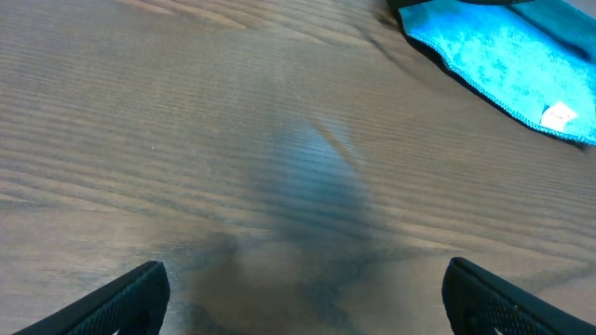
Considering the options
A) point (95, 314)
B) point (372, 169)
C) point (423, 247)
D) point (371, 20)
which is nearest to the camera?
point (95, 314)

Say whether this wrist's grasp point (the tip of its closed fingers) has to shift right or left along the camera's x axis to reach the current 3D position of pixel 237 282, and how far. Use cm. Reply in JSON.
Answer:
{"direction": "left", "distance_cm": 3.3}

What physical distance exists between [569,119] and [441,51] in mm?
131

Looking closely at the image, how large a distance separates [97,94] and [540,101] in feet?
1.217

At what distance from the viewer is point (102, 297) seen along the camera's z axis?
0.226 ft

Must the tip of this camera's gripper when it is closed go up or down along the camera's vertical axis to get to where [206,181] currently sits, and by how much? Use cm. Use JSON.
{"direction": "up", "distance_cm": 2.5}

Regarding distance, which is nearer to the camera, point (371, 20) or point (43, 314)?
point (43, 314)

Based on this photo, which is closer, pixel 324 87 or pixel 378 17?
pixel 324 87

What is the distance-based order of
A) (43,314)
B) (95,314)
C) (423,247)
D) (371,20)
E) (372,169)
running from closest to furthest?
(95,314), (43,314), (423,247), (372,169), (371,20)

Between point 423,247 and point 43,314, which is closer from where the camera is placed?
point 43,314

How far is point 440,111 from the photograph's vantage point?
0.259 m

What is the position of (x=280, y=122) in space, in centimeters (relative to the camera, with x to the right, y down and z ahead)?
(-1.4, -3.4, 22.3)

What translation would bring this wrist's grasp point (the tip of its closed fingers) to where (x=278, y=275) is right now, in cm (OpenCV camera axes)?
(-1.1, 2.8, 7.6)

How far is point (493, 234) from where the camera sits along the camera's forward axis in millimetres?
210

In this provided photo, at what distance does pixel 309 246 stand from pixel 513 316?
0.412ft

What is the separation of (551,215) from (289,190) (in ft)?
0.662

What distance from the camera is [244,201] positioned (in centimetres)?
18.9

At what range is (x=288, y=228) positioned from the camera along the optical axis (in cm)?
18.6

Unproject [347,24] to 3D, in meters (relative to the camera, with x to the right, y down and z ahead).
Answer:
(0.047, -0.140, 0.295)

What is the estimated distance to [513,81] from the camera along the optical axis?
0.283 m

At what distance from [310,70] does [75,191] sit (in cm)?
18.7

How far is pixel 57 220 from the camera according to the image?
6.48 inches

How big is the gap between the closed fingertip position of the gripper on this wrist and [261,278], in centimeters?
8.2

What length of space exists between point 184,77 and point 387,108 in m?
0.162

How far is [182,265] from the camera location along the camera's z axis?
16.5cm

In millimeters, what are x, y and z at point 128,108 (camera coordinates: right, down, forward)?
(-117, -41, 206)

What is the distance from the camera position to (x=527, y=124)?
0.887 ft
